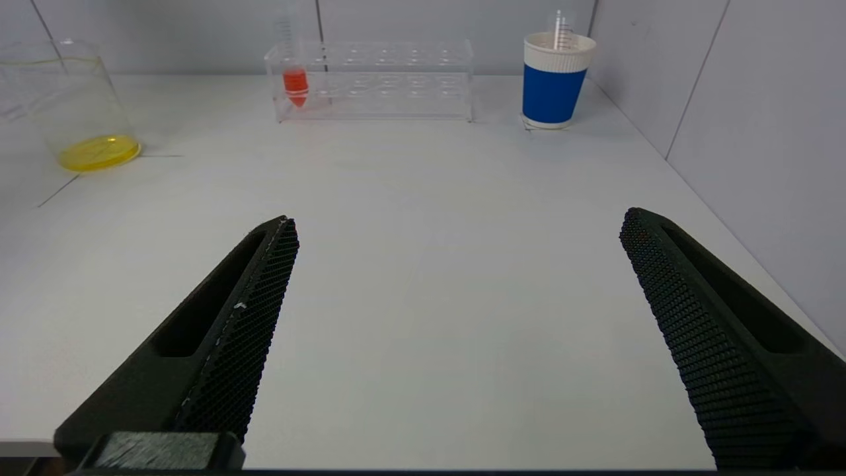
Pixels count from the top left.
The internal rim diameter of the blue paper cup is 6.8cm.
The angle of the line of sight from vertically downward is 52 degrees.
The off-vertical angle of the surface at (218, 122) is 90 degrees.
